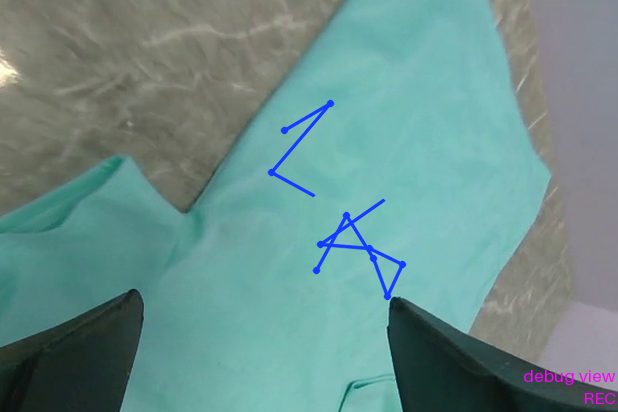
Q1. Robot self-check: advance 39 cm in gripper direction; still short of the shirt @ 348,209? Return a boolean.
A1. false

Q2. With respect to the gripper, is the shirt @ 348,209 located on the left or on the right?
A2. right

